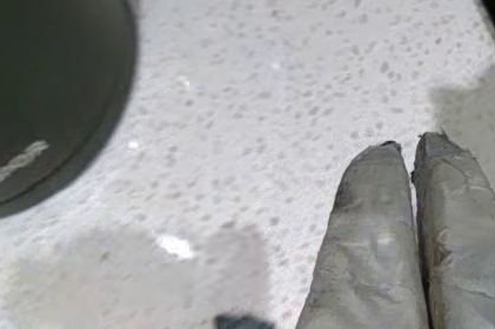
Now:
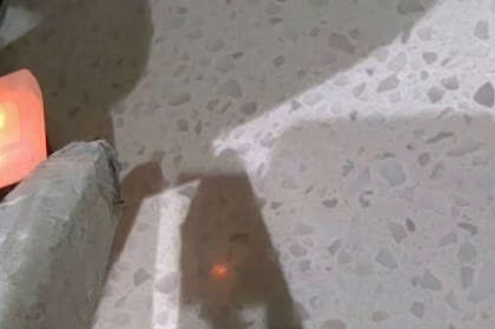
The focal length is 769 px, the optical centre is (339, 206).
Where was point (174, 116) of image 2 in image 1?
out of view
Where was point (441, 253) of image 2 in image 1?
out of view
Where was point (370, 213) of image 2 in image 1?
out of view
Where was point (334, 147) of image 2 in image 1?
out of view
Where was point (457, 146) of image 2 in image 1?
out of view
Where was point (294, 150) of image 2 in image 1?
out of view
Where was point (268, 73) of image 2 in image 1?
out of view
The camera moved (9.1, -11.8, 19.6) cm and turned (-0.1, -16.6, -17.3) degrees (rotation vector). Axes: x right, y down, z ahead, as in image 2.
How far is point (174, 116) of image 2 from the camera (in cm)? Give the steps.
Match in image 1: out of view, so can't triangulate
Depth by eye: about 16.4 cm
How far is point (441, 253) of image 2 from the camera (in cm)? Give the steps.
Match in image 1: out of view, so can't triangulate
Depth by eye: about 13.7 cm
